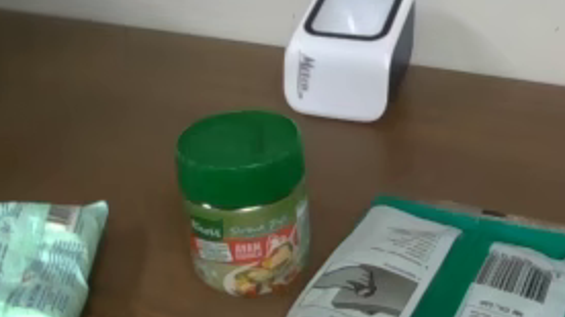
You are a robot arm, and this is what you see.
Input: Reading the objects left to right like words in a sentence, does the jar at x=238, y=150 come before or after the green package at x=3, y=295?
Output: after
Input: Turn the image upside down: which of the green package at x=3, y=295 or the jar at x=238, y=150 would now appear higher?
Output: the green package
